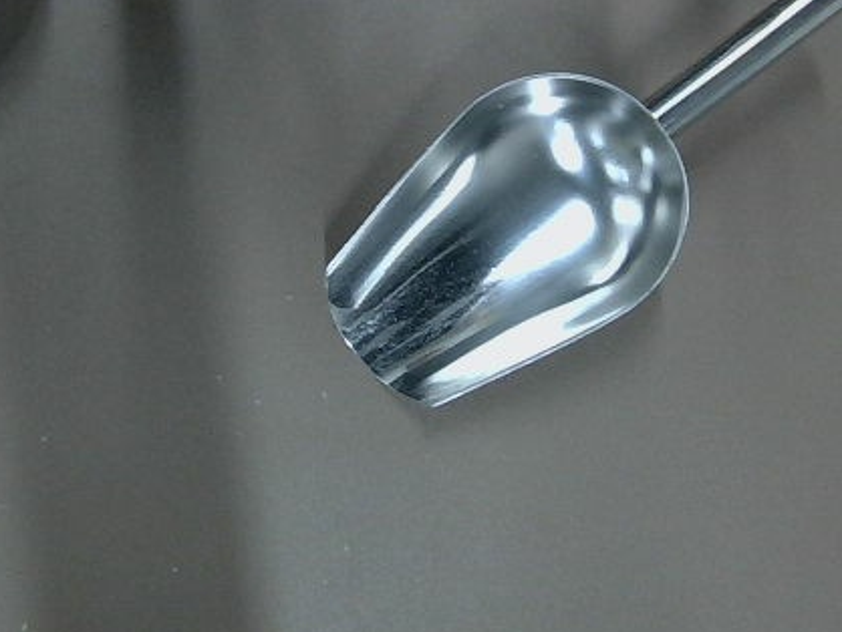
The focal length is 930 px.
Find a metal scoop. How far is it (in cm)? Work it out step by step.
Location: (534, 226)
Opposite edges: (529, 77), (684, 232)
Size in pixels = √((684 − 529)² + (232 − 77)²) = 219 px
True size ≈ 8.3 cm
Depth = focal length × true size / size in pixels = 930 × 8.3 / 219 = 35.2 cm
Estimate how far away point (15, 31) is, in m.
0.387
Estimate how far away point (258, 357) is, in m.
0.388
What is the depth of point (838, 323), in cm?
39.6
